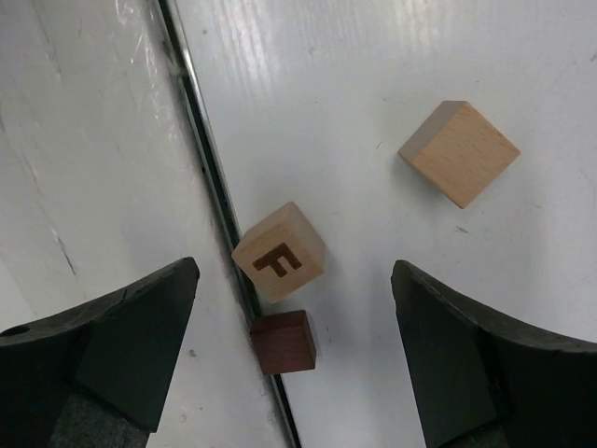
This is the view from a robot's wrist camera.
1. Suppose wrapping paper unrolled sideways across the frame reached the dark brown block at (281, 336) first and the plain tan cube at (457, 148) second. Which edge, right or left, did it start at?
Left
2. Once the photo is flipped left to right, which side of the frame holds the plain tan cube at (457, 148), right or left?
Left
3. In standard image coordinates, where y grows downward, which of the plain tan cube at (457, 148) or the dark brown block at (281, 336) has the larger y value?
The dark brown block
